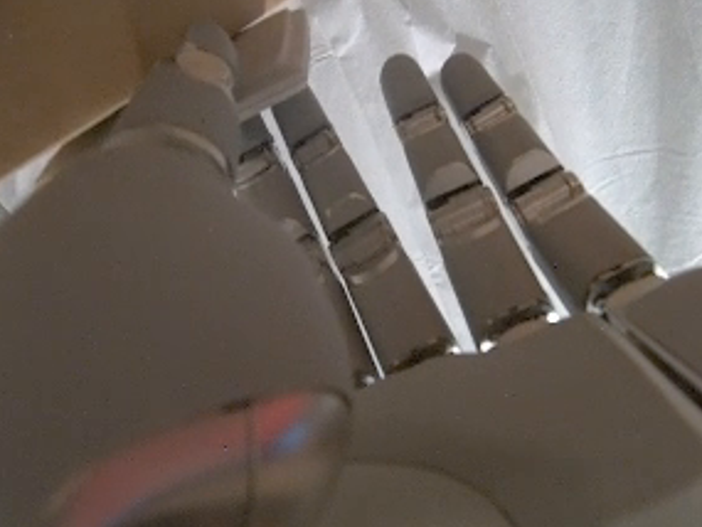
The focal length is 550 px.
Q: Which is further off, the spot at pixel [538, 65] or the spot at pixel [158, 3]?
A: spot at pixel [538, 65]
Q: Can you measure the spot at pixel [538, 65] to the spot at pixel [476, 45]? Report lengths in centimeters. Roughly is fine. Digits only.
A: 7
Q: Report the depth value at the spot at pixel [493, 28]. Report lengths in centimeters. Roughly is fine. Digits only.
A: 56
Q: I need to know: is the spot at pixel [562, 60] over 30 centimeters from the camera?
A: yes
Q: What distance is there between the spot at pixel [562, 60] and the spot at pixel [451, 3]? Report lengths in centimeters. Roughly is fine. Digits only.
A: 13
